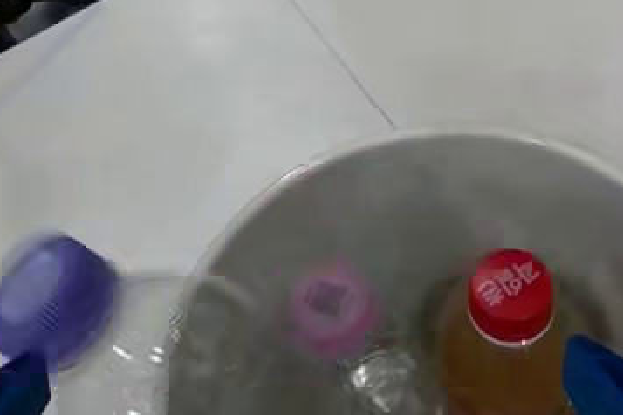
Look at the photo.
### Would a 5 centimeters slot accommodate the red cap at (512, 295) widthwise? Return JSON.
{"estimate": true}

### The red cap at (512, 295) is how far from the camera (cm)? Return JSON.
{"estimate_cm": 25.4}

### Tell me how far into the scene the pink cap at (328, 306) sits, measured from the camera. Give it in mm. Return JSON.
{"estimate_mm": 267}

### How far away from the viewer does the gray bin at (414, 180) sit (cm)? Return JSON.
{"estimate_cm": 30.7}

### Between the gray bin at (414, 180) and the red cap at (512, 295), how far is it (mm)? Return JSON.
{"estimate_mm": 73}

